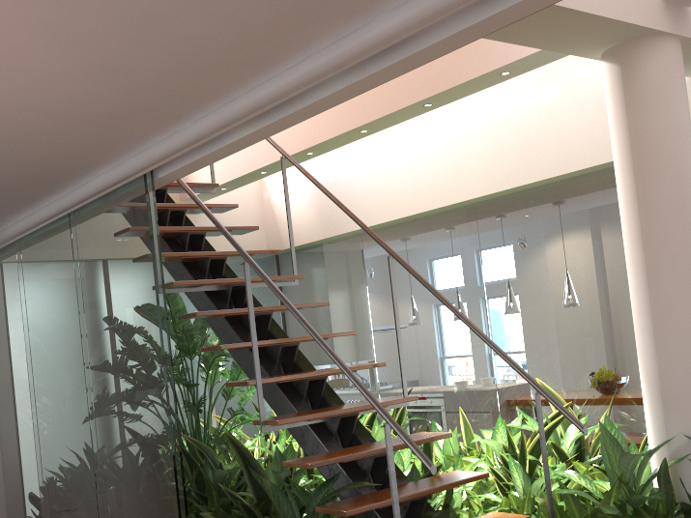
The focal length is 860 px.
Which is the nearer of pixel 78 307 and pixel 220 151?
pixel 220 151

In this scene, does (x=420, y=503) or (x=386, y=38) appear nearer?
(x=386, y=38)

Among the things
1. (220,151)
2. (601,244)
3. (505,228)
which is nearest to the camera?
(220,151)

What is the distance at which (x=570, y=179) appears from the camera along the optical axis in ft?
16.3

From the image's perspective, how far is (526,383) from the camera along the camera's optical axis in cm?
528

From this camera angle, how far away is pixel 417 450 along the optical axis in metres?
2.75

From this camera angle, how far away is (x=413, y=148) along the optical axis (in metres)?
5.82

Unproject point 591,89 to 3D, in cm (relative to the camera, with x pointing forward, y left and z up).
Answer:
(468, -134, 92)

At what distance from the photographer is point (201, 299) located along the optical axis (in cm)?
444

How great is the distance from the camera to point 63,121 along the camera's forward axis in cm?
304

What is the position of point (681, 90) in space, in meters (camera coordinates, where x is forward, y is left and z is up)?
(3.55, -1.39, 0.70)

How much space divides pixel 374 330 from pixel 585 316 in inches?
75.8

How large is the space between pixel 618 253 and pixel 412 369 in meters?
1.91

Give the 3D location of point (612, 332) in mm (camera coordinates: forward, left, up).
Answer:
(4775, -1501, -416)

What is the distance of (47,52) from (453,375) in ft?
13.0

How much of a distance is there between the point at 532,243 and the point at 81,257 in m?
2.62

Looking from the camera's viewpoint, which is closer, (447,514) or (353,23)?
(353,23)

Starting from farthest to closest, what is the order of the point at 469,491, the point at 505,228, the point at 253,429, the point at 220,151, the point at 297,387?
the point at 253,429 > the point at 505,228 > the point at 469,491 > the point at 297,387 > the point at 220,151

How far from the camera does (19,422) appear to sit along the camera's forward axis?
541 centimetres

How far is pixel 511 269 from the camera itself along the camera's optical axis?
5.35 meters

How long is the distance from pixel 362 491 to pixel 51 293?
7.40ft

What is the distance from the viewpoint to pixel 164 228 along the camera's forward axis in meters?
4.59

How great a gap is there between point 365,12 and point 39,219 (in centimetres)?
283
